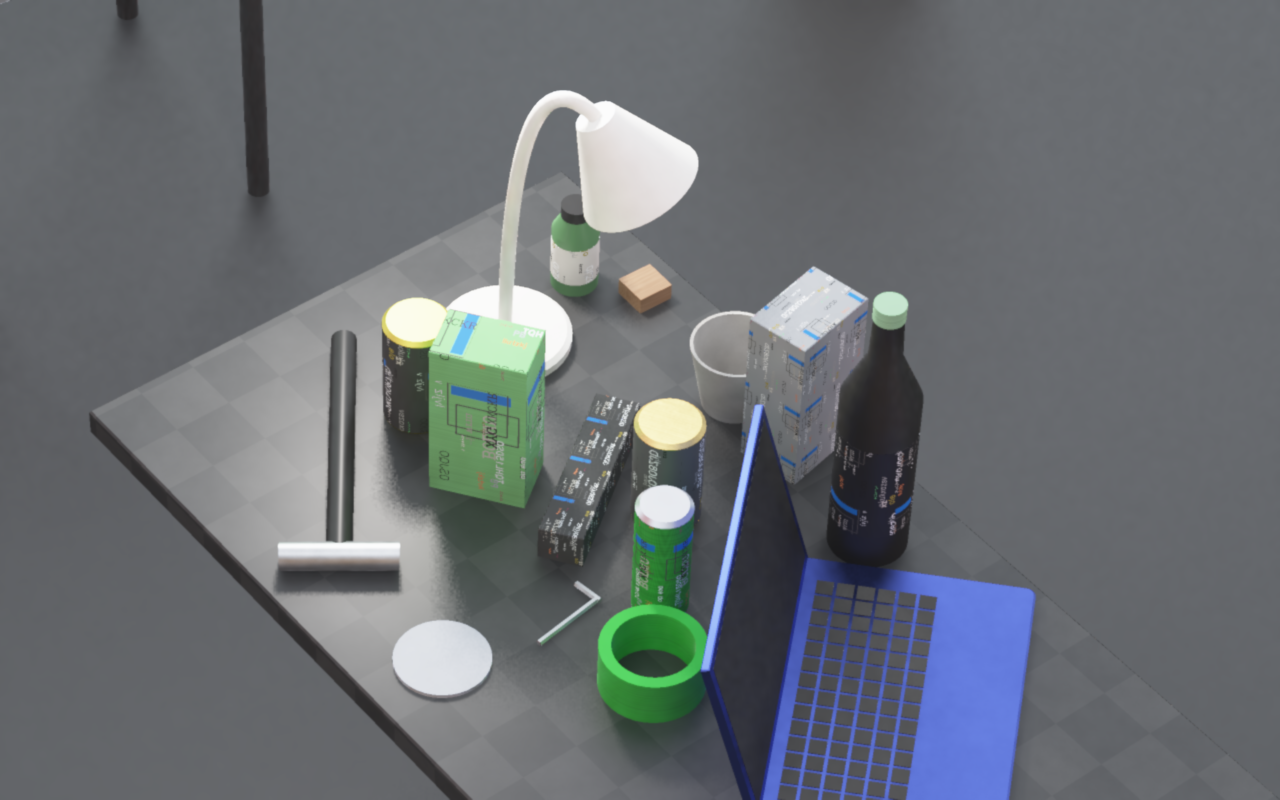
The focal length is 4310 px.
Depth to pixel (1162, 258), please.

5.27 metres.

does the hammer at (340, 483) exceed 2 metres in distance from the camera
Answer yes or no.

Yes.

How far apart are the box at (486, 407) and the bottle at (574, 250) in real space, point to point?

0.29 metres.

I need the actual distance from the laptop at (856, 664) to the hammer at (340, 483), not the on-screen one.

0.51 metres.

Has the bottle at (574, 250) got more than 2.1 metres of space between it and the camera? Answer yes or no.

Yes.

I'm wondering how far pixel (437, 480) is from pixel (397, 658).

0.22 metres.

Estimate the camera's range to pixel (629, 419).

4.04 metres.

